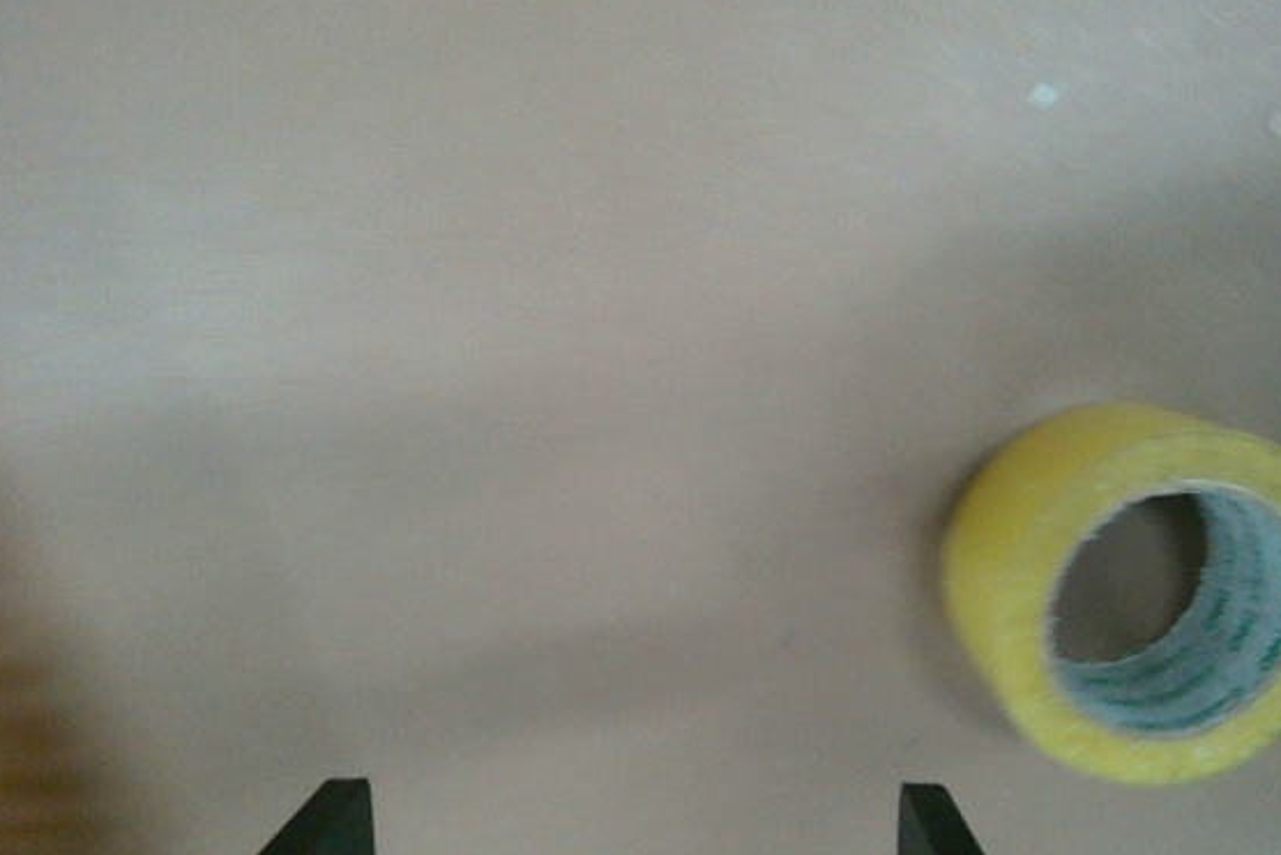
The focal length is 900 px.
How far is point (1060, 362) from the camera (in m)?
0.283
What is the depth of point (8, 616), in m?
0.301
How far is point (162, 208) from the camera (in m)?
0.268
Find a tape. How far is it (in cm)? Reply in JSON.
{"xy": [1183, 708], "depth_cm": 27.5}
